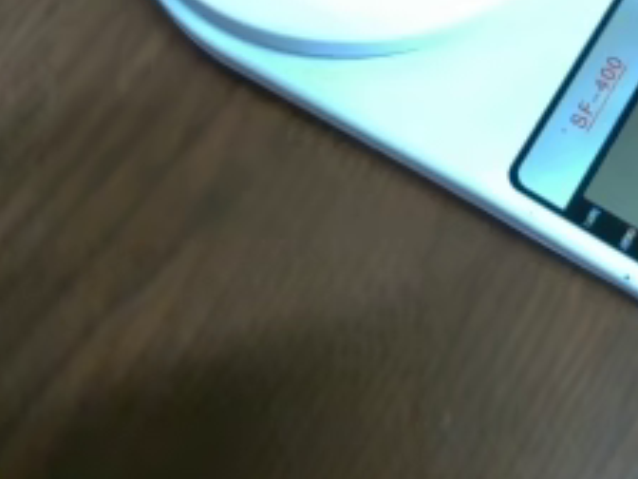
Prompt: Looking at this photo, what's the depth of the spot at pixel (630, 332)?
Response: The spot at pixel (630, 332) sits about 23.5 cm away.

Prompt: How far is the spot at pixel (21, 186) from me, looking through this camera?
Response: Close to 28.4 cm.

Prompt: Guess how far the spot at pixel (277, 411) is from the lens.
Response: Around 24.8 cm.

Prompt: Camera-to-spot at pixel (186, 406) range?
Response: 25.4 cm.

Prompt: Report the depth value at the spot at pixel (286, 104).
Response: 27.3 cm or so.

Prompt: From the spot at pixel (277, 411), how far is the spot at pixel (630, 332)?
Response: That's roughly 9.5 cm.

